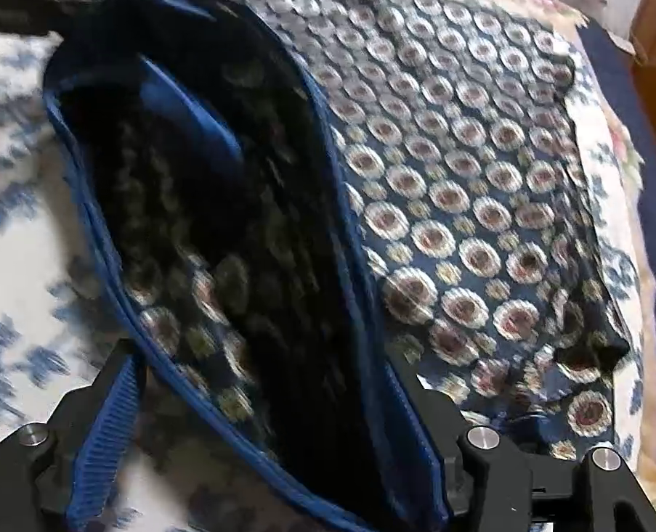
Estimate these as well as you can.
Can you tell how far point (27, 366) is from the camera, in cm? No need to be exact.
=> 13cm.
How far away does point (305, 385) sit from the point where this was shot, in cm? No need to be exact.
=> 11cm.
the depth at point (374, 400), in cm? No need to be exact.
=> 9cm.
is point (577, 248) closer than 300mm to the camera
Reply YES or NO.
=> YES.
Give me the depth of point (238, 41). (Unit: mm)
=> 127mm.
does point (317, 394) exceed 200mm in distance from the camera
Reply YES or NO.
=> NO.
